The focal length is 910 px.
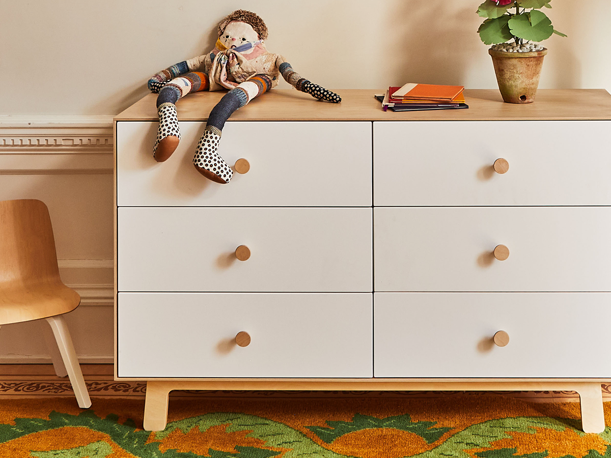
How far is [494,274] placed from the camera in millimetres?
2076

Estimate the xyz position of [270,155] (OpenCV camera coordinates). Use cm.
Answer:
(-8, -17, 210)

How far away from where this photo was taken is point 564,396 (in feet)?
7.83

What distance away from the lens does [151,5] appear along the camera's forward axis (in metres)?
2.62

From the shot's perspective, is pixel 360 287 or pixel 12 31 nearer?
pixel 360 287

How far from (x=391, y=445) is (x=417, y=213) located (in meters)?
0.56

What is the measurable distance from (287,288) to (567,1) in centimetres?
113

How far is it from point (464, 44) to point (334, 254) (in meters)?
0.79

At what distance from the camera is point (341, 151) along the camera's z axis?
6.80 ft

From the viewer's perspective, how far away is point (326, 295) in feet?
7.06

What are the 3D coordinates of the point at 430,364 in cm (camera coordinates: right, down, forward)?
(30, 32, 214)

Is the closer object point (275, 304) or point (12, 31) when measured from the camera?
point (275, 304)

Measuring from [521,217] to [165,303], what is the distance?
0.86 meters

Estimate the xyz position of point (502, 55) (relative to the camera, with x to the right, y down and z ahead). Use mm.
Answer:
(485, -430, 2198)

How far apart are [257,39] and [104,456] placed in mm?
1143

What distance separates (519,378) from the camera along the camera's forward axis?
83.1 inches

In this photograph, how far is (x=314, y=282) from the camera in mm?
2150

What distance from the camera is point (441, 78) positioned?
2.55 meters

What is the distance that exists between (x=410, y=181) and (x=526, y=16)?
0.56 metres

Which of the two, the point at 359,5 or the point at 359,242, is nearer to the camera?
the point at 359,242

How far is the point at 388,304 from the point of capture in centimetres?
213
